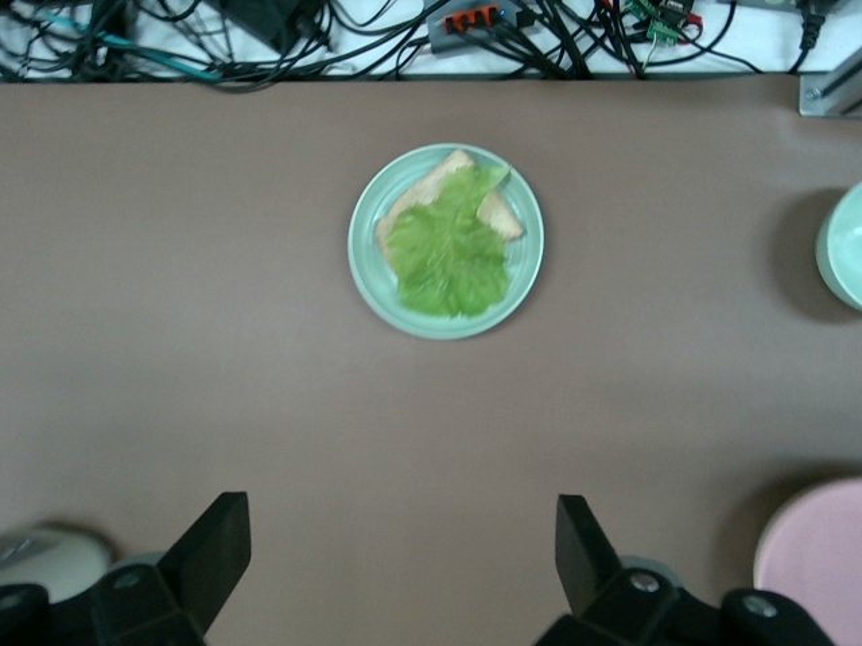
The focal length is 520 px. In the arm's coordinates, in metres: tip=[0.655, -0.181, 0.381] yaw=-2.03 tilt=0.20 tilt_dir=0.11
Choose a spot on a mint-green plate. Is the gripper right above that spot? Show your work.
Mint-green plate: at (375, 279)
Going straight down, the gripper lands at: (467, 419)
Error right in the image: about -0.090 m
Error up in the image: about 0.144 m
Image right, in the arm's axes = (cos(yaw), sin(yaw)) = (cos(-2.03), sin(-2.03)) = (-0.443, -0.896)
Image up, in the arm's axes = (-sin(yaw), cos(yaw)) = (0.896, -0.443)
Move = error right * image right + error up * image up = -0.090 * (-0.443, -0.896) + 0.144 * (0.896, -0.443) = (0.169, 0.017) m
Target = tip + move = (0.655, -0.181) + (0.169, 0.017) = (0.824, -0.164) m
Distance to move = sqrt(0.169^2 + 0.017^2) = 0.170 m
Lined up (within 0.02 m)? 0.170 >= 0.02, so no
